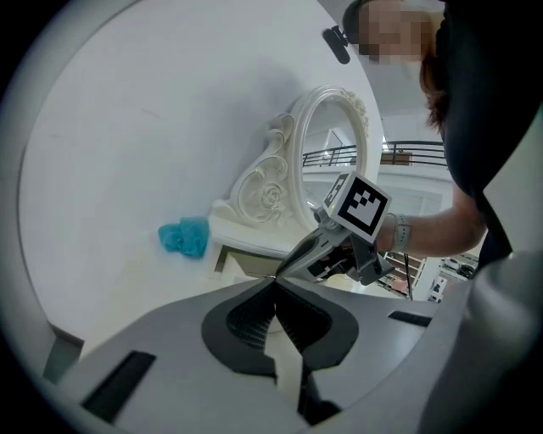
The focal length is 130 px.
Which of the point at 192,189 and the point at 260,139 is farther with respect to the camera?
the point at 260,139

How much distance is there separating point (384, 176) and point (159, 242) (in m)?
3.50

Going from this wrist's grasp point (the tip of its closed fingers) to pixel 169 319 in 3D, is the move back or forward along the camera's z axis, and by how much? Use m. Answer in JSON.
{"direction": "back", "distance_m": 0.071}

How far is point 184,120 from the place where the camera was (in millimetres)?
217

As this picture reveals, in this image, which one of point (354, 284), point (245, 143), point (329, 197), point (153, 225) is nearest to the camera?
point (329, 197)

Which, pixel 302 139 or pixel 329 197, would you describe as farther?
pixel 302 139

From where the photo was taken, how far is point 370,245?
0.13m

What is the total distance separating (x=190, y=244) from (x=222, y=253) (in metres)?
0.08

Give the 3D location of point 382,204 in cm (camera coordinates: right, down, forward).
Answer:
(13.0, -1.4, 12.4)

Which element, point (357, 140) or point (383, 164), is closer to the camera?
point (357, 140)

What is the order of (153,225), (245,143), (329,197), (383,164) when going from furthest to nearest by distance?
(383,164), (245,143), (153,225), (329,197)

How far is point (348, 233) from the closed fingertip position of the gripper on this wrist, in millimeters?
91

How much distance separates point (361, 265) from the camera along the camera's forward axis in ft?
0.44

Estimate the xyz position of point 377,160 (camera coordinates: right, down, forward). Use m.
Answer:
(0.818, -0.435, 0.781)

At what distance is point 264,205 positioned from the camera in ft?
1.05

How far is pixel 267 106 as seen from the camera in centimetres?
31.1

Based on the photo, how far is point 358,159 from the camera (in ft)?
1.96

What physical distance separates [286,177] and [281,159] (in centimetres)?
5.1

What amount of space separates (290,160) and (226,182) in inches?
7.06

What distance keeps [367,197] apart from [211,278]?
0.26 m

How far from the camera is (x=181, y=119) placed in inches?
8.34

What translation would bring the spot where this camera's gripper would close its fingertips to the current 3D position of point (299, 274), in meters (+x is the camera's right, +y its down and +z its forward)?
(0.030, 0.028, 0.060)

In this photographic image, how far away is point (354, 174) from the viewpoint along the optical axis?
0.423 ft

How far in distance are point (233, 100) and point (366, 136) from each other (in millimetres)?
675

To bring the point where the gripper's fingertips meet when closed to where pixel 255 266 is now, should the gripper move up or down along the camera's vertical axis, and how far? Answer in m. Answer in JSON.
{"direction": "down", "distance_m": 0.042}

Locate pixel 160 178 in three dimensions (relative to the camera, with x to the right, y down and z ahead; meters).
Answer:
(-0.243, -0.084, 0.222)

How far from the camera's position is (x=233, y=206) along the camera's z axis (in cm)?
29.1
